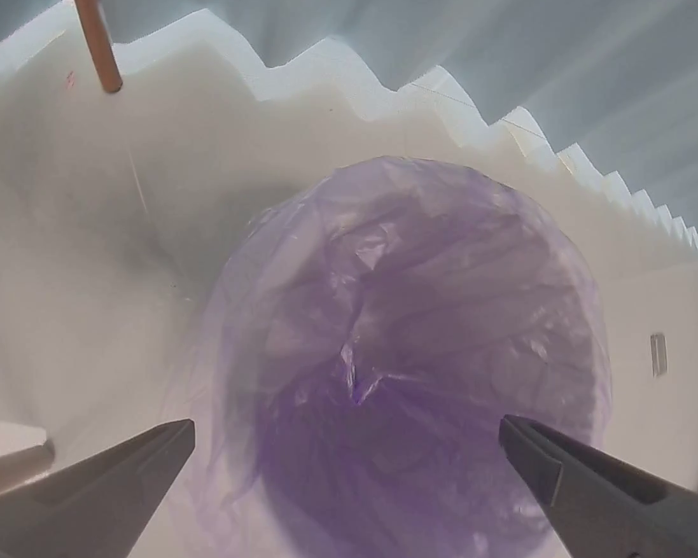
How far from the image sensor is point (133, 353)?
286mm

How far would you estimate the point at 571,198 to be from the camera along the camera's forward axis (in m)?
0.642

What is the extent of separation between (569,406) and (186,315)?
13.56 inches

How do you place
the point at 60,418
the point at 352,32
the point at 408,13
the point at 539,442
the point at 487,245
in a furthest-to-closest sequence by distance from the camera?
the point at 352,32 > the point at 408,13 > the point at 60,418 > the point at 487,245 > the point at 539,442

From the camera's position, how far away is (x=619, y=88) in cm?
42.6

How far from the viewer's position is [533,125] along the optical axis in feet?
2.024

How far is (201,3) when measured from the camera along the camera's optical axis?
1.119ft

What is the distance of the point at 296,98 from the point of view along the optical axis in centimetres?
41.7

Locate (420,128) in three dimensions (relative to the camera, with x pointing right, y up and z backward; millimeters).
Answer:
(118, 244, -497)

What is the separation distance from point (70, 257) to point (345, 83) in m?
0.437

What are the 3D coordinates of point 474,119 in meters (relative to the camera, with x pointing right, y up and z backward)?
(0.241, 0.299, -0.560)

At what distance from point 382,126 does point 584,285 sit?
381mm

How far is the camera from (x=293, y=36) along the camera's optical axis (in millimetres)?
346

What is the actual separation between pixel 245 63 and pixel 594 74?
0.594m

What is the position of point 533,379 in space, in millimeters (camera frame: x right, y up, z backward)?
(135, -74, -218)

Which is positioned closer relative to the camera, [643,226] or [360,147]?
[360,147]

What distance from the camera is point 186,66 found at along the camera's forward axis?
362mm

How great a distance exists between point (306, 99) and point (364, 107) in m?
0.092

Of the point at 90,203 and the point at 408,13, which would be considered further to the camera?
the point at 408,13

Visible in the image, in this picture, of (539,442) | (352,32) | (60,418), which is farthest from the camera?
(352,32)

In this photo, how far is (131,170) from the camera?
0.315 metres

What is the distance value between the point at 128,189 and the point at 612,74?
761 millimetres

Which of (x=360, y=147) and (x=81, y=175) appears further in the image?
(x=360, y=147)
